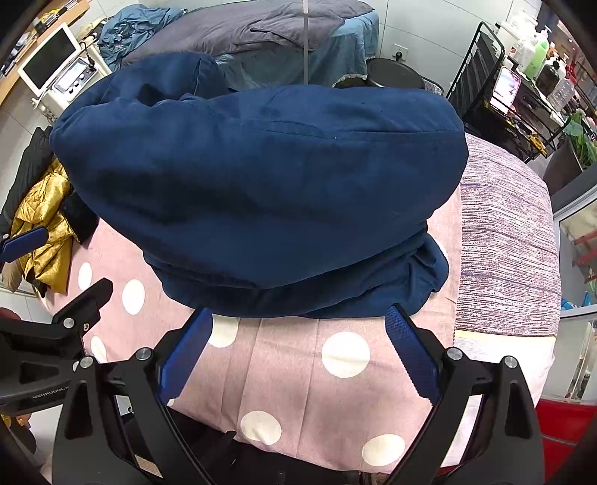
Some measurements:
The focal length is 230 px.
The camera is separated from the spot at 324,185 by 13.1 cm.
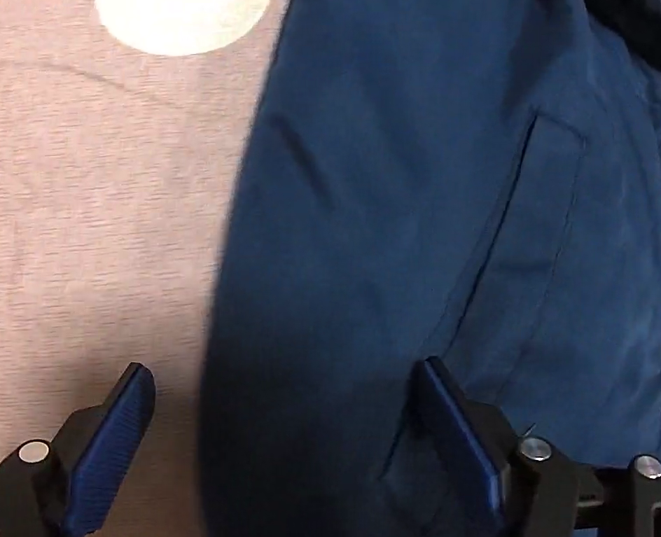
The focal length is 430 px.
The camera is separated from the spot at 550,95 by 15.0 cm.
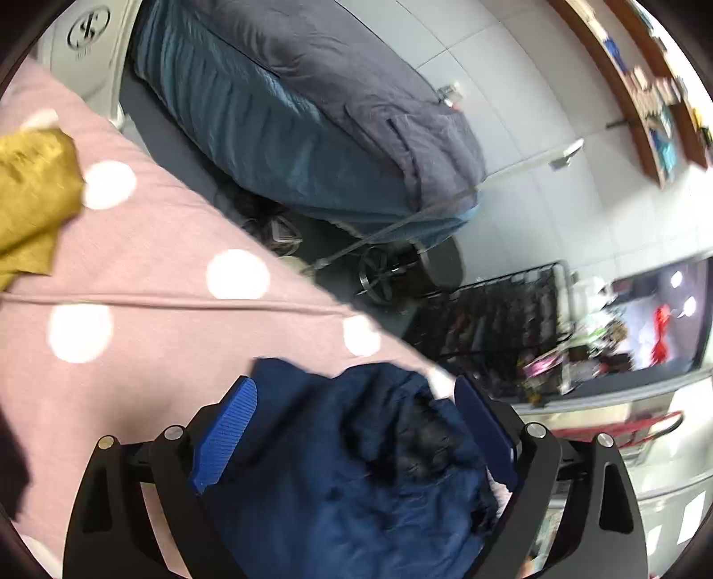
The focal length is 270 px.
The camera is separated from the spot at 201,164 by 84.6 cm.
